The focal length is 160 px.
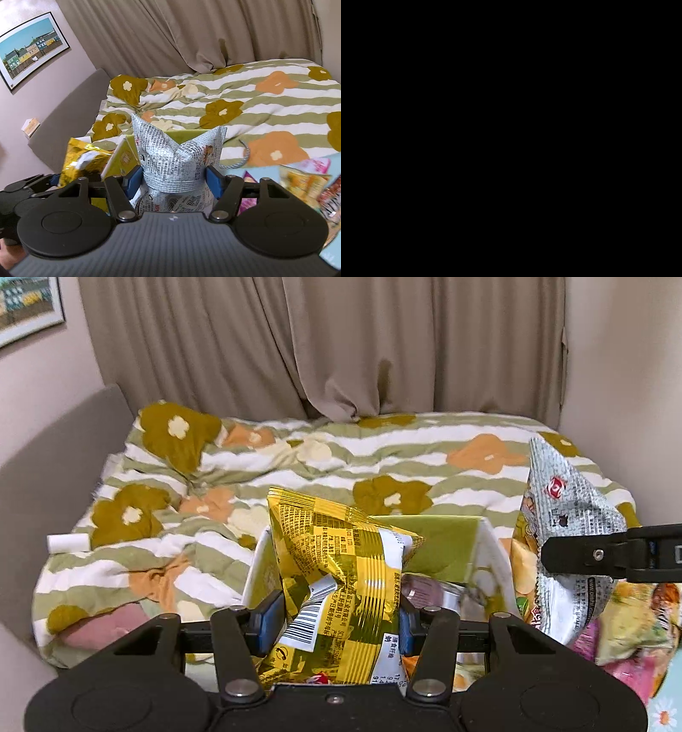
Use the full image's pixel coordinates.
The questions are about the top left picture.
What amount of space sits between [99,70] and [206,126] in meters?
1.29

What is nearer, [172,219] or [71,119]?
[172,219]

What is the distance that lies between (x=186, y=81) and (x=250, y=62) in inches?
21.99

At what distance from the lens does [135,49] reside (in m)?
1.31

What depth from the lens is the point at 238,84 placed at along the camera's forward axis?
2.988 feet

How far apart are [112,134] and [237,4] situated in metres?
1.31

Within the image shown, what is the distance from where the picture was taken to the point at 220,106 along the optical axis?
84.6cm

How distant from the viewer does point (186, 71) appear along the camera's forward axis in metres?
1.38

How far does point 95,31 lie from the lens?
3.890ft

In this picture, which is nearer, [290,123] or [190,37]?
[290,123]

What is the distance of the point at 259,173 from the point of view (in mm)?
333

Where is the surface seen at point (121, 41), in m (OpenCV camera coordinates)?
(-0.474, -0.852, 1.255)

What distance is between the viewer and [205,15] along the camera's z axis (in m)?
0.92

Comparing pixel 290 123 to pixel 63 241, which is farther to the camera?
pixel 290 123

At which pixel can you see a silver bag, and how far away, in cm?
[177, 161], 10.8 cm

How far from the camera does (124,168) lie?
1.366ft

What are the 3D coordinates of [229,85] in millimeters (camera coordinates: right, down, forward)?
(366, -295, 945)

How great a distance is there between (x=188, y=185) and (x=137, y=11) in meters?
1.41
